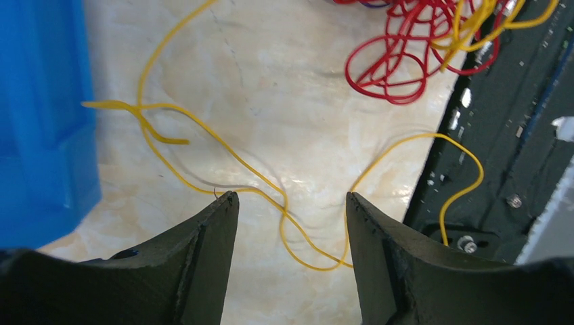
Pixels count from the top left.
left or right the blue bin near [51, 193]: Left.
